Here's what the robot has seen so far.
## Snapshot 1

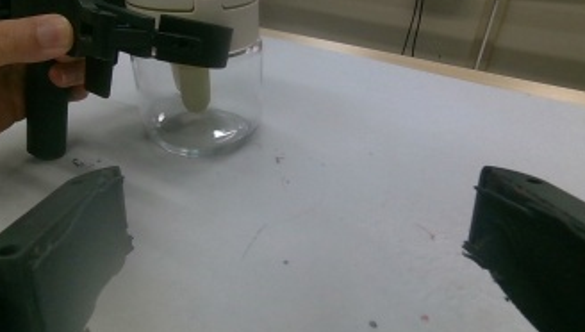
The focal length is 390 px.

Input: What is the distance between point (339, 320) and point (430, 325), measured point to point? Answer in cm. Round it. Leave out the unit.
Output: 4
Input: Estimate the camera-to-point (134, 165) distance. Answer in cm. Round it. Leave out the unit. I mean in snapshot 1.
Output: 24
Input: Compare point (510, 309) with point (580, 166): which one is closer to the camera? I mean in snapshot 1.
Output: point (510, 309)
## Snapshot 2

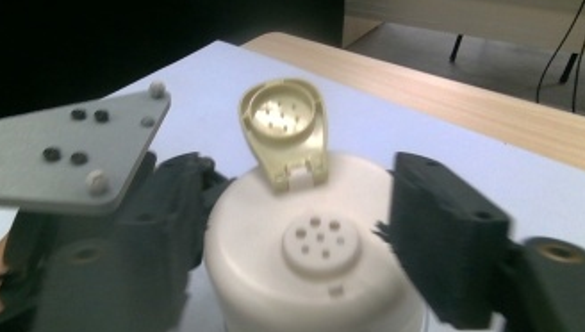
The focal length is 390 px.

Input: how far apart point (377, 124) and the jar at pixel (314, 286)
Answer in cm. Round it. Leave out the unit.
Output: 26
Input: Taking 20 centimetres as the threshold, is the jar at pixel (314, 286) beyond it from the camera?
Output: nope
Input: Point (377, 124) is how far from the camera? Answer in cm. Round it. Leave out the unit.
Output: 36
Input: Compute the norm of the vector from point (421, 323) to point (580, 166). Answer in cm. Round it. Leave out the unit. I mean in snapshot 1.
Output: 18
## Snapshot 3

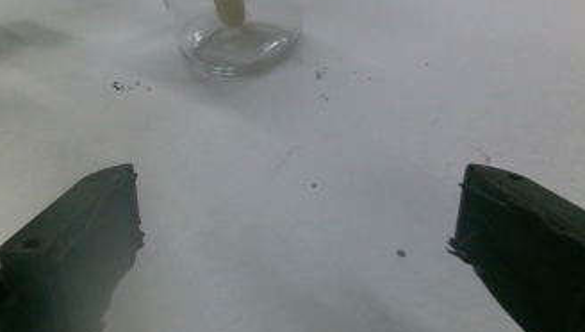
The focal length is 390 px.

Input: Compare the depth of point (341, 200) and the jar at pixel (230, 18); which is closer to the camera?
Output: point (341, 200)
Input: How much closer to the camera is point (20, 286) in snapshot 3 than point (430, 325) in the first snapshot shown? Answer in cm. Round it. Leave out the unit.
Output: 10
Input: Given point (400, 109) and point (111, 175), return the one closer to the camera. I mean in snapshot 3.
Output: point (111, 175)
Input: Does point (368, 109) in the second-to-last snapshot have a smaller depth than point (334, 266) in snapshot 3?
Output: nope
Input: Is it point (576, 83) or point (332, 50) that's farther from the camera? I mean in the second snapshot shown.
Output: point (576, 83)
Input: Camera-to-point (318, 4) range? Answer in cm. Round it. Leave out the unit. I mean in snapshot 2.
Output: 126
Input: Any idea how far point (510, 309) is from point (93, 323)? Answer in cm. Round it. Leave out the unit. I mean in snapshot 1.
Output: 17
